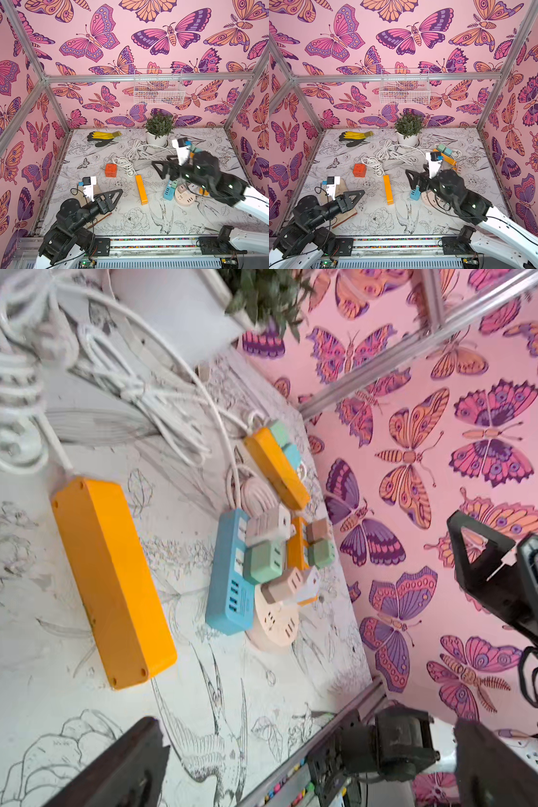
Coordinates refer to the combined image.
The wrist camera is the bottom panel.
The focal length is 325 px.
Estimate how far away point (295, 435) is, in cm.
81.9
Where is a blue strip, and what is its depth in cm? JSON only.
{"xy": [227, 591], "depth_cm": 37.6}
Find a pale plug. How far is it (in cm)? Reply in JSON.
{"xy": [268, 526], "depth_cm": 42.4}
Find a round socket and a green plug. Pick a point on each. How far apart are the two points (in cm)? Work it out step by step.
Round socket: pixel (278, 622), depth ≈ 44.5 cm
Green plug: pixel (266, 562), depth ≈ 39.9 cm
Difference across the image ≈ 7.9 cm
Depth difference = 44.5 - 39.9 = 4.6 cm
Distance = sqrt(difference across the image^2 + depth difference^2) = sqrt(7.9^2 + 4.6^2) = 9.1 cm
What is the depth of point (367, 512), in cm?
85.6
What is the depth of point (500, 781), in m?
0.07
